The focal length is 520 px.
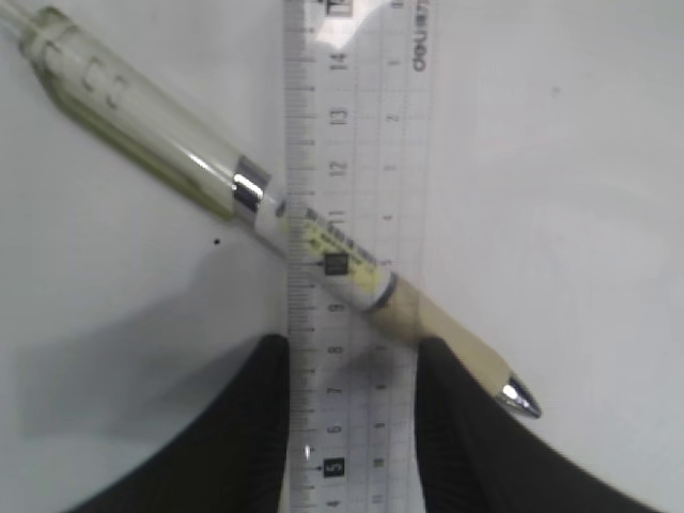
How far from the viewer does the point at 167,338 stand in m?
0.10

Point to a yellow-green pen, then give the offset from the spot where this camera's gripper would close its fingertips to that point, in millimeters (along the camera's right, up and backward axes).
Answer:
[320, 251], offset (-7, 29, 19)

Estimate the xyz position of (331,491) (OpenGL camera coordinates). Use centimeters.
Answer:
(-0.2, -5.4, -11.4)

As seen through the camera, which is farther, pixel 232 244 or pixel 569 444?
pixel 569 444

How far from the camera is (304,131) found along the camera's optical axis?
9.8cm

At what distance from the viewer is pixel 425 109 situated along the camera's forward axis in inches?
4.10

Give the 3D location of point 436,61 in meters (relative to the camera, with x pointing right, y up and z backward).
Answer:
(0.019, 0.035, -0.105)

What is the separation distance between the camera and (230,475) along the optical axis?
0.07m

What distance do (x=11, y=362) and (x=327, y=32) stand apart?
84 mm

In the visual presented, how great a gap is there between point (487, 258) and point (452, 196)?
0.65 inches

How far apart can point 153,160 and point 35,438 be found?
0.06 m

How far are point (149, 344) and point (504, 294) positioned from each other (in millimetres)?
77

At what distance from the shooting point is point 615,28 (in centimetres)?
11.2

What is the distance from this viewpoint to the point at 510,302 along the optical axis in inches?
4.74

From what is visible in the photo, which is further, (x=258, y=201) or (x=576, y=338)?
(x=576, y=338)

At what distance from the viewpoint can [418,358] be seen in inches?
4.25

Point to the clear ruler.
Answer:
(358, 213)

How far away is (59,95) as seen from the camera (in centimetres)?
9.2
